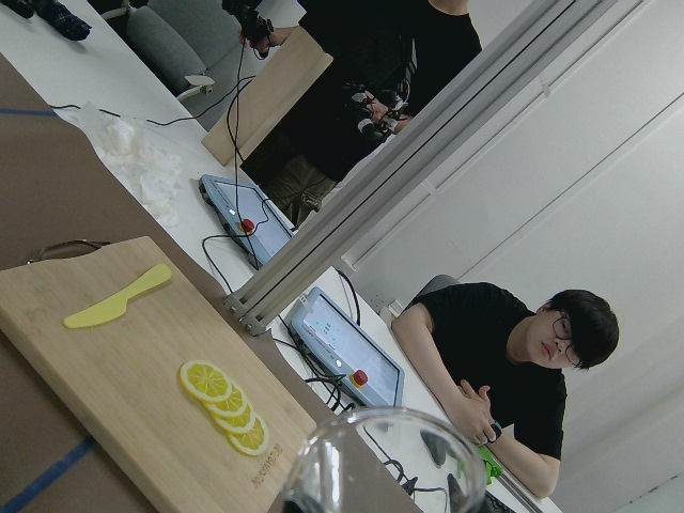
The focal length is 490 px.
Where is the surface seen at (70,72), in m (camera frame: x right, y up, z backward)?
(-0.577, 0.386, -1.041)

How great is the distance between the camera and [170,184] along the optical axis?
0.974m

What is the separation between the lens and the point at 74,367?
0.429 m

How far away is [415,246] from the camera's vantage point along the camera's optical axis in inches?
100.72

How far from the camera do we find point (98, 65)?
1.168m

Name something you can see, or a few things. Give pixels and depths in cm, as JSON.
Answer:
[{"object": "cutting board", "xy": [119, 373], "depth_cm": 45.9}]

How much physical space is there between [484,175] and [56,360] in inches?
87.99

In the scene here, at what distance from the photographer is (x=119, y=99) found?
1.123 metres

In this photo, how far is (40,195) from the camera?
0.571 m

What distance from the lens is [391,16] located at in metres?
1.142

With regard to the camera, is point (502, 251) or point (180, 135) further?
point (502, 251)

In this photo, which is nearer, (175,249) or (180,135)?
(175,249)

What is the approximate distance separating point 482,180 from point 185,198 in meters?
1.719

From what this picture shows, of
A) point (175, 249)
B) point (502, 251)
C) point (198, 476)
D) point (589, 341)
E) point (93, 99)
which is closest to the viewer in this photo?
point (198, 476)

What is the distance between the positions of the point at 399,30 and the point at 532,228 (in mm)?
1540

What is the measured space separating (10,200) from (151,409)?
28.2 cm

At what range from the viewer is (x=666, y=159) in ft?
7.242

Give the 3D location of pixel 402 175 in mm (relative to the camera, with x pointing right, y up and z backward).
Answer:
(70, 94, -589)
